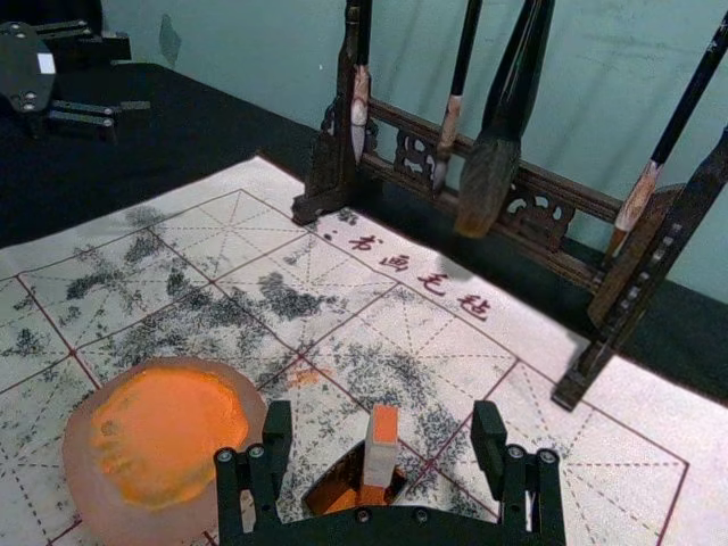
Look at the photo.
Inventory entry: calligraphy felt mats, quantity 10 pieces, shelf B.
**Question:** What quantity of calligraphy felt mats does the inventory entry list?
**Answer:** The entry lists 10 pieces.

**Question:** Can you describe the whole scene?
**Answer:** A pale mat with red grid lines, Chinese characters and dark smudges lies on a black-covered table against a light blue-green wall. A dark carved wooden rack with brushes stands at the back, and a round dish with an orange surface sits at the left. In front, a black gripper is positioned around a small pale block with an orange top, which is by a small dark container.

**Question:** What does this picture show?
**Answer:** A robot gripper reaches over a calligraphy practice mat, with a rack of brushes standing behind it.

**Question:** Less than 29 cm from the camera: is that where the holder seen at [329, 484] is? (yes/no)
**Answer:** yes

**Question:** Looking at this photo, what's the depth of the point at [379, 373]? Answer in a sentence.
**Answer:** The distance from the camera to the point at [379, 373] is 27.4 cm.

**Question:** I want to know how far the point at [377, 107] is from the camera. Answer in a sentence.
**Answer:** From the look of it, the point at [377, 107] is 33.7 cm from the camera.

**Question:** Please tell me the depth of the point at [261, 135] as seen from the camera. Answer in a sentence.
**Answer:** The camera's distance to the point at [261, 135] comes out to 53.3 cm.

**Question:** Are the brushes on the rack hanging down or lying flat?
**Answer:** The brushes are hanging down from the rack.

